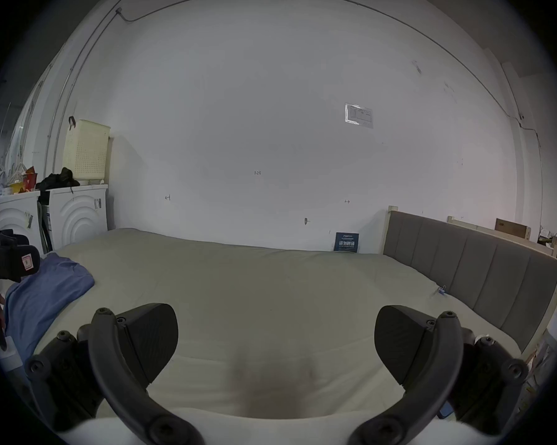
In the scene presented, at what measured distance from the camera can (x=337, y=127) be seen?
104.4 cm

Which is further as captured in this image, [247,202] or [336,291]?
[247,202]

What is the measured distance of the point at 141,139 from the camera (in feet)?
3.31

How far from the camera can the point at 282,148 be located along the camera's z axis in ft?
3.49

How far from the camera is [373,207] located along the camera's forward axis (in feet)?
3.75

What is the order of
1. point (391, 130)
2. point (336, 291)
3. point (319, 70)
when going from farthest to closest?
point (391, 130), point (319, 70), point (336, 291)

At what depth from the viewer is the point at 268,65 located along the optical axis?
3.084ft

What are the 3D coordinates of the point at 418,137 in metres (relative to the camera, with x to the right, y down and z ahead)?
(1.169, -0.705, 1.055)

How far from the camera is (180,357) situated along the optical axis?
0.894 feet

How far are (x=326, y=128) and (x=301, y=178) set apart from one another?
39.1 centimetres

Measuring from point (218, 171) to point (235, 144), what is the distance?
0.20 m

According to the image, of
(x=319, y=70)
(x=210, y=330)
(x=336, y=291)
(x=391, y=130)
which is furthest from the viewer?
(x=391, y=130)

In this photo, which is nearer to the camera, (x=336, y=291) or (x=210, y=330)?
(x=210, y=330)

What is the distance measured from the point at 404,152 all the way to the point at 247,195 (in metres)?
1.24

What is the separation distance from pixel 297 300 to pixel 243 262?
1.211ft

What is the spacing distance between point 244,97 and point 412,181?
55.24 inches

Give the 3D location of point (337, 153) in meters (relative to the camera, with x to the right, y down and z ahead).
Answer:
(0.389, -0.458, 1.077)

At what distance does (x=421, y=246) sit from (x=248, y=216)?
103.6cm

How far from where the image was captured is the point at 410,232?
828mm

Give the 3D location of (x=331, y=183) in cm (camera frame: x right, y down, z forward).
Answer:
(35.0, -25.3, 111.1)

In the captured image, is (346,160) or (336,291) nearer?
(336,291)

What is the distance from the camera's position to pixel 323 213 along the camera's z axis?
3.748 feet

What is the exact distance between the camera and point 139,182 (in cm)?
106.5
